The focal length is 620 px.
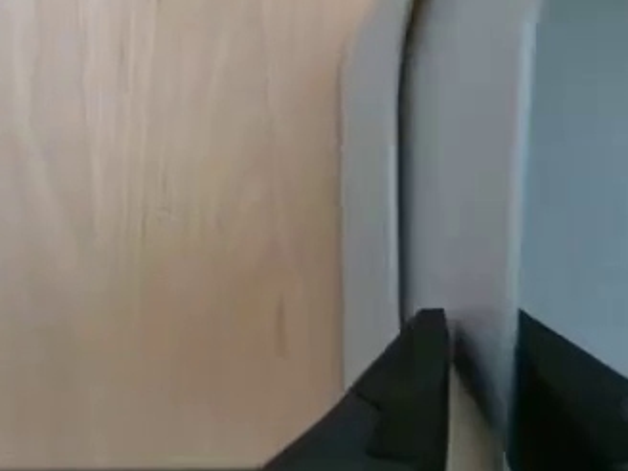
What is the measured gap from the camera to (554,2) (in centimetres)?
14.6

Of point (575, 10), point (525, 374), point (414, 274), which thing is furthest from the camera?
point (575, 10)

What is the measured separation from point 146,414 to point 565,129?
129mm

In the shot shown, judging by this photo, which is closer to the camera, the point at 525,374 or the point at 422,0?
the point at 525,374

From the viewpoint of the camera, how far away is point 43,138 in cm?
16.0

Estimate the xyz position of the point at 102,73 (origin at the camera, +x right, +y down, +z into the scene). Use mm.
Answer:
(-51, -39, 163)

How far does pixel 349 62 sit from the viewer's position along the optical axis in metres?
0.163

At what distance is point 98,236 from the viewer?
16.2 cm

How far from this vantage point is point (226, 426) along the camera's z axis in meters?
0.167

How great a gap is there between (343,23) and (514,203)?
107 millimetres

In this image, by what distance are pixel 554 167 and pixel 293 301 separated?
0.078 metres

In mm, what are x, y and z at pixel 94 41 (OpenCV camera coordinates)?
(-52, -47, 162)

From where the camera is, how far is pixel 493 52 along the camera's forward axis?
0.089 meters

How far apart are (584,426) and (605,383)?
1.1cm

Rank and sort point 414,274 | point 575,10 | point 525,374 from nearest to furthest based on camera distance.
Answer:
point 525,374 < point 414,274 < point 575,10

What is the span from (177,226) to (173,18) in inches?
2.08

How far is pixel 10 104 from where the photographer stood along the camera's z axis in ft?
0.520

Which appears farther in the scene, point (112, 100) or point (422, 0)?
point (112, 100)

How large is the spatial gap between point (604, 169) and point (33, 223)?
143 millimetres

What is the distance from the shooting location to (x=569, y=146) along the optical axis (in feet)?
0.506

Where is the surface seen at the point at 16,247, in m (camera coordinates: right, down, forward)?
(-0.069, 0.003, 0.158)

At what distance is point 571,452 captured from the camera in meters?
0.066

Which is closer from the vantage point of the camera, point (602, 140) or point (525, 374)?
point (525, 374)
